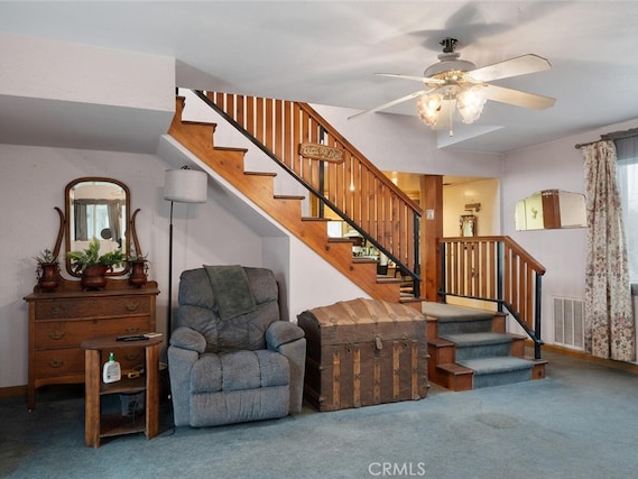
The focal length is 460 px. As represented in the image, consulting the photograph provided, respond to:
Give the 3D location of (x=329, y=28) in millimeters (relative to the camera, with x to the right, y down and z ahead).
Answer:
(60, -1243, 2710)

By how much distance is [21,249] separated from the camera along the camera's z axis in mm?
4129

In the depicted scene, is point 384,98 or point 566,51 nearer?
point 566,51

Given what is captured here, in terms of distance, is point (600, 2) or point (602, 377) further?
point (602, 377)

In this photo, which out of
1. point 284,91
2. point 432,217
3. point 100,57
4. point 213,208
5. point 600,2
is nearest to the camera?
point 600,2

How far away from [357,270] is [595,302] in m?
2.60

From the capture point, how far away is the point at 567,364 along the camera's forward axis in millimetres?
4965

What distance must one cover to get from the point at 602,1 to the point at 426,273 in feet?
12.9

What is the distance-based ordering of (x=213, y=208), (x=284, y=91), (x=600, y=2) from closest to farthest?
(x=600, y=2)
(x=284, y=91)
(x=213, y=208)

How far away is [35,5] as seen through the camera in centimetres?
245

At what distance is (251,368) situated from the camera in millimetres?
3246

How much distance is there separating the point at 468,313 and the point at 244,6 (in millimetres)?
3655

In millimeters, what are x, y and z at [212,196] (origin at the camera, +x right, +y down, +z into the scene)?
(-1069, -428, 4648)

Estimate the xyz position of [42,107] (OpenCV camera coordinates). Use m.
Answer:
(-1.79, -0.86, 3.02)

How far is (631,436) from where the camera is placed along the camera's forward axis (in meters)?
3.05

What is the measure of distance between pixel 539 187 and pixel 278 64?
13.0ft

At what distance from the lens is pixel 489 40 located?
9.44 ft

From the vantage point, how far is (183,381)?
3.14 metres

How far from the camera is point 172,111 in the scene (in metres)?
3.16

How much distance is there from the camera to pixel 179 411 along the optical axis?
317 centimetres

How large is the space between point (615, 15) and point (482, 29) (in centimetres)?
70

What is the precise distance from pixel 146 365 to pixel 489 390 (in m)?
2.90

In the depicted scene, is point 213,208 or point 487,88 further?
point 213,208
